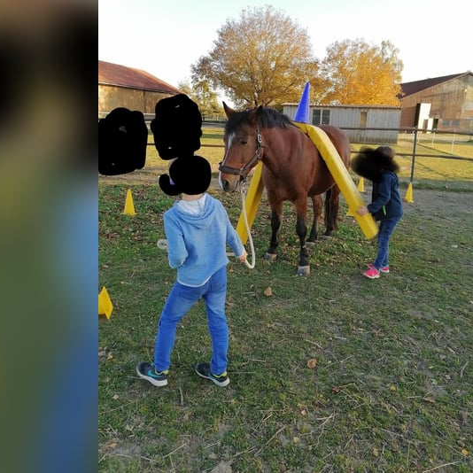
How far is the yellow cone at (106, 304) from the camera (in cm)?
336.7
